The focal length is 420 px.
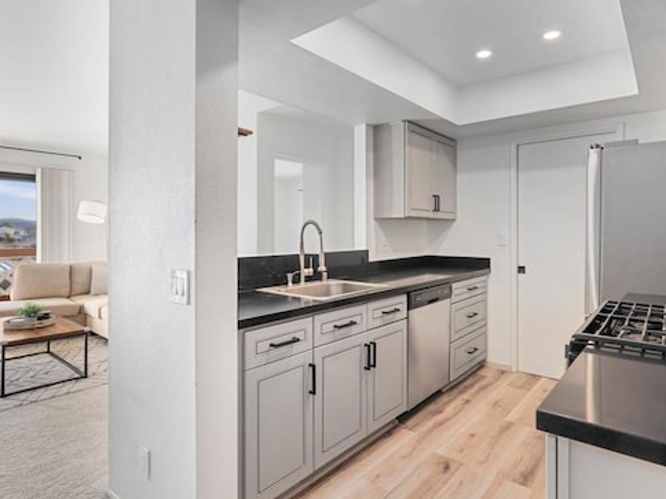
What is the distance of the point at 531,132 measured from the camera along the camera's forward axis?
11.3 feet

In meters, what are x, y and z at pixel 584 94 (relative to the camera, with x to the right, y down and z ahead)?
(1.72, -1.06, 2.70)

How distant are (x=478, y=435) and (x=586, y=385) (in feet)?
6.18

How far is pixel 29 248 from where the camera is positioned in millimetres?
6360

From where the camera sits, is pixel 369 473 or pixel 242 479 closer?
pixel 242 479

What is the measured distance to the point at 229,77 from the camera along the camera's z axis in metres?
1.54

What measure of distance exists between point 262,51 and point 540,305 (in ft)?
9.70

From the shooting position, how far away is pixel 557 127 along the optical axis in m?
3.31

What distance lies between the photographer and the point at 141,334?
177 centimetres

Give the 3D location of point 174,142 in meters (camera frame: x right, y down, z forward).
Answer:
(-0.58, -0.39, 1.55)

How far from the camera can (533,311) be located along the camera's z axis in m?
3.53

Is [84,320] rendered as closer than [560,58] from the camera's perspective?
No

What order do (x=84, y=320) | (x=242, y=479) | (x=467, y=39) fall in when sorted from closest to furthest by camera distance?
(x=242, y=479), (x=467, y=39), (x=84, y=320)

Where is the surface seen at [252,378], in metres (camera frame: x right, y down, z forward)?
(-0.32, 0.52, 1.74)

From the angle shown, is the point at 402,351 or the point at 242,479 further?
the point at 402,351

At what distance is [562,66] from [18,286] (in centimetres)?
604

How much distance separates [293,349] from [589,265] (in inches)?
59.5

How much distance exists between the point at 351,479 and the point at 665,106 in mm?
3165

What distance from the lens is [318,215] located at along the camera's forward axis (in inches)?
173

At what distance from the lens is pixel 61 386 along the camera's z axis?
135 inches

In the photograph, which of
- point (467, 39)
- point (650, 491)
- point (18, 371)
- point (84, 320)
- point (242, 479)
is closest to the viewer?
point (650, 491)

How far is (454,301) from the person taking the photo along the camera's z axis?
10.5ft

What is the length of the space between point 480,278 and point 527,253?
0.46 meters
